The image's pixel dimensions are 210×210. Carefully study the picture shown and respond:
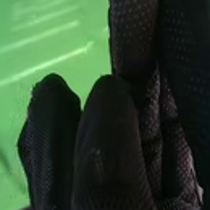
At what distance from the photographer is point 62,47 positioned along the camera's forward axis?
44.15 inches

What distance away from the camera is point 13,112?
1.108m

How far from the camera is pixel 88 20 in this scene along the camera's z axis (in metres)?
1.146

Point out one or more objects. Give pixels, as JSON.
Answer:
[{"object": "smooth bright-green cloth backdrop", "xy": [5, 20]}]

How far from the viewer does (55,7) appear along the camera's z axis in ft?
3.490
